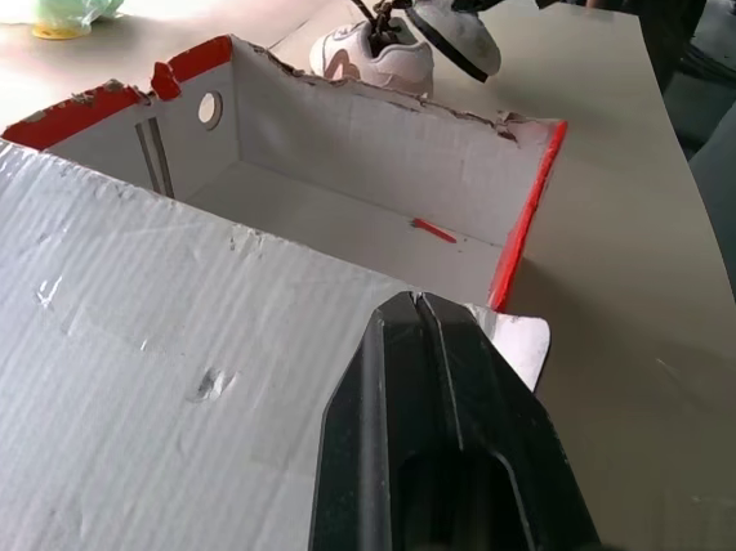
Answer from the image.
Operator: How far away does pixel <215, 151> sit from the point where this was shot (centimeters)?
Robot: 28.3 cm.
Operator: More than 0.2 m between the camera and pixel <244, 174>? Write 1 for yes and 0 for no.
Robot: 1
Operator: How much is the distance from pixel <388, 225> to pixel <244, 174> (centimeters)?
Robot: 9.4 cm.
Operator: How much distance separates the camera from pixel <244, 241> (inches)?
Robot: 5.0 in.
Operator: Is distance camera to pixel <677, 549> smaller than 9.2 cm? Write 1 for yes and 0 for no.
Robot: 0
